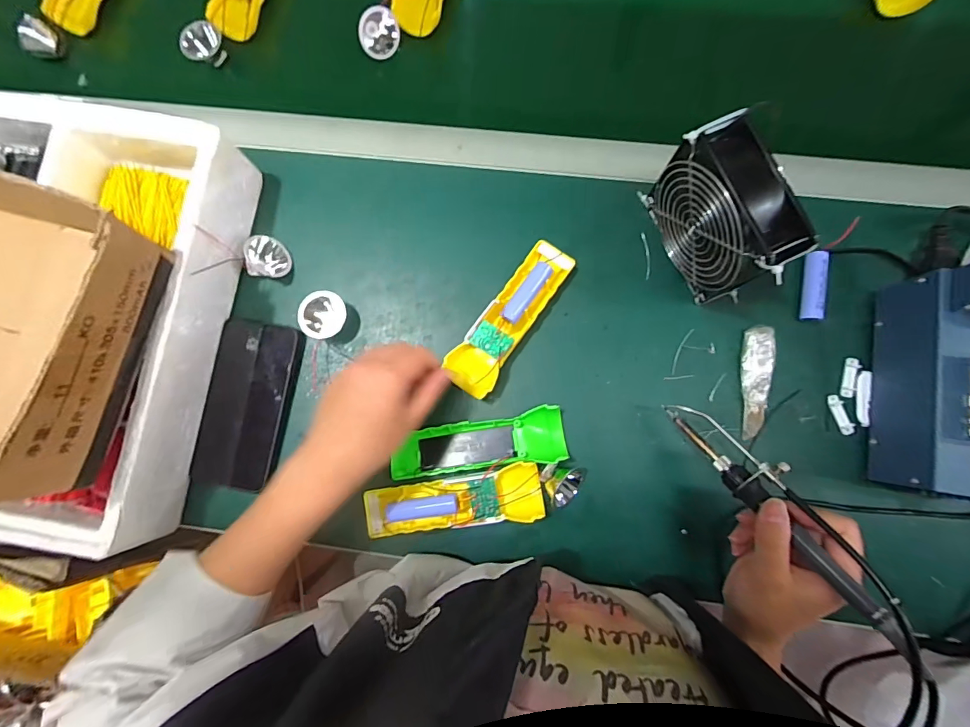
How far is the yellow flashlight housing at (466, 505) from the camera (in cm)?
40.3
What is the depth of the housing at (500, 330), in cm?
41.8
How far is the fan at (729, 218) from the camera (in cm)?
37.8
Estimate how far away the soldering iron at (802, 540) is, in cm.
30.8
